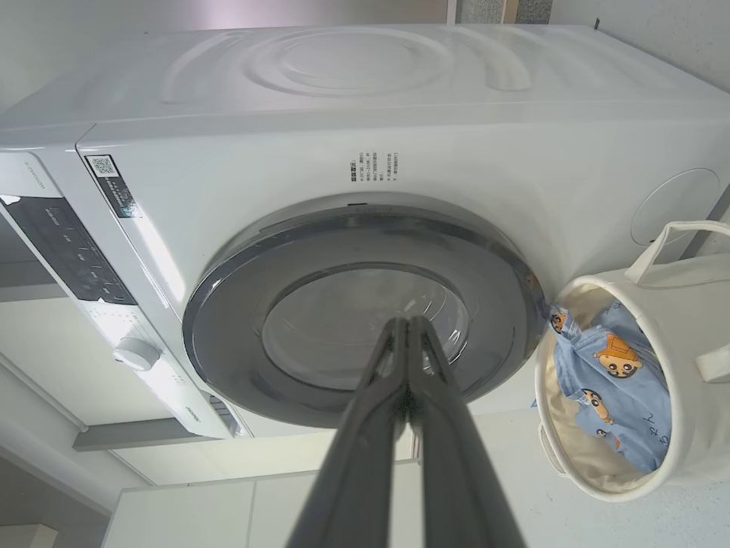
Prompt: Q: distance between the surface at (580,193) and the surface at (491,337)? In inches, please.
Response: 9.2

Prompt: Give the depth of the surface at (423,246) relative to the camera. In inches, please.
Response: 15.2

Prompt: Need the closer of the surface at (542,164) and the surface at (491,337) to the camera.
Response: surface at (542,164)

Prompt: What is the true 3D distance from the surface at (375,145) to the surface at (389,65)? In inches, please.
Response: 7.9

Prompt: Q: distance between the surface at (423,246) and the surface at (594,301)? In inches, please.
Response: 10.3

